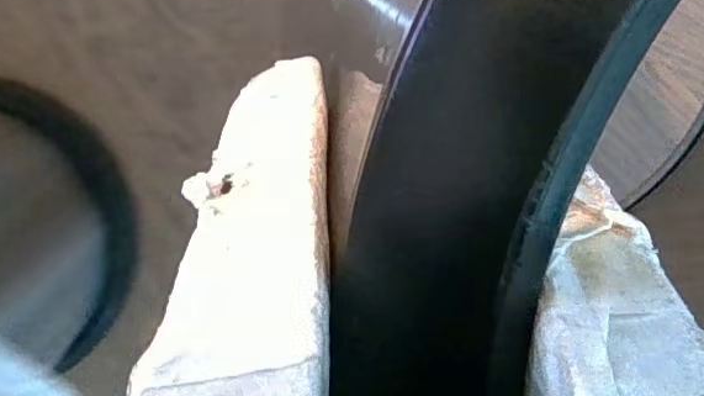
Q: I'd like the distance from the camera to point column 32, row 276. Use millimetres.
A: Approx. 517 millimetres
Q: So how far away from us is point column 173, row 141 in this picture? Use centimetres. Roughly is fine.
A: Approx. 60 centimetres
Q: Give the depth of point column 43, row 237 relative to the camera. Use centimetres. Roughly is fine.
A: Approx. 54 centimetres
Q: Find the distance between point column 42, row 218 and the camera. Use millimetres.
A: Approx. 542 millimetres
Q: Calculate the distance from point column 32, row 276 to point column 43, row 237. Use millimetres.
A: Approx. 32 millimetres
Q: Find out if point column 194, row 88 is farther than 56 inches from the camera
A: Nope
